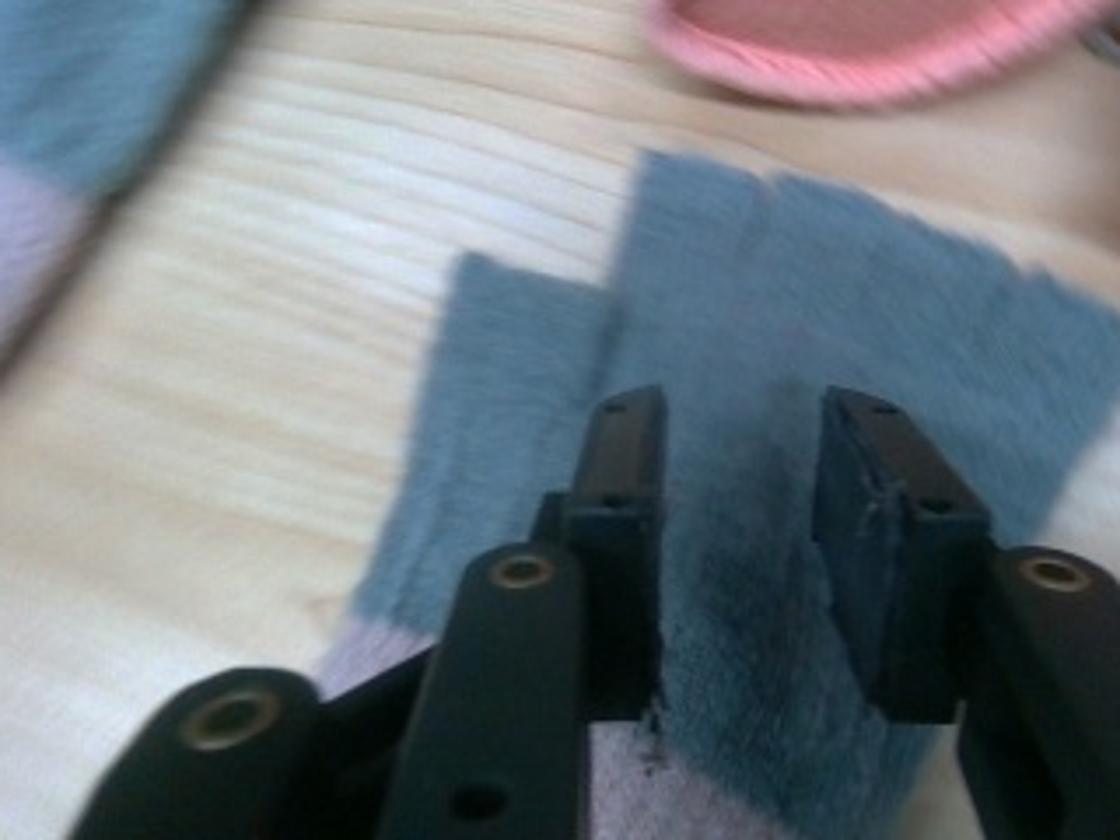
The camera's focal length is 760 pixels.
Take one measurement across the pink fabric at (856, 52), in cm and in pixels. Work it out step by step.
Real size ≈ 7.8 cm
Endpoints: (663, 52), (1037, 52)
Size in pixels = 1037 - 663 = 374 px
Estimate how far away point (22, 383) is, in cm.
15.2
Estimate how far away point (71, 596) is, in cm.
13.7
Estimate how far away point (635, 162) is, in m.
0.156
